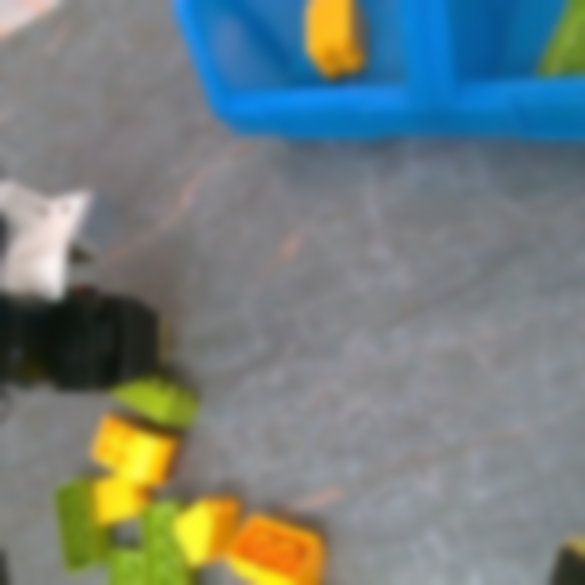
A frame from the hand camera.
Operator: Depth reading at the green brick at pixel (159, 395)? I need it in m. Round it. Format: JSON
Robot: {"result_m": 0.39}
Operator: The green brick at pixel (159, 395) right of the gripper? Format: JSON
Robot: {"result": false}
